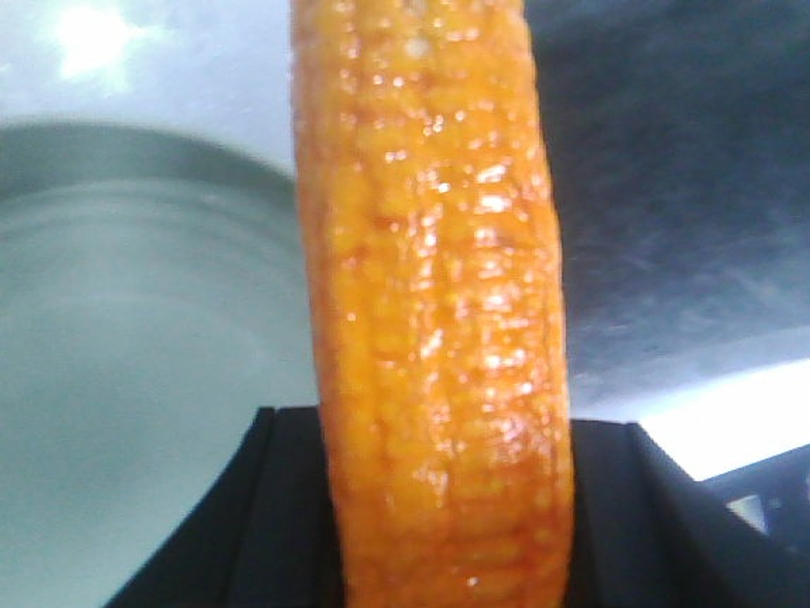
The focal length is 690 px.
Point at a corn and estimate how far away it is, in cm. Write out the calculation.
Position in the image: (431, 229)
Endpoints: (315, 343), (562, 318)
Apparent size = sqrt((562 - 315)**2 + (343 - 318)**2) = 248 px
Actual size ~ 3.2 cm
Distance = focal length * actual size / apparent size = 690 * 3.2 / 248 = 8.9 cm
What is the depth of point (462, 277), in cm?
8.3
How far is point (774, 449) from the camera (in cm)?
19.8
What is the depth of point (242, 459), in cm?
9.7
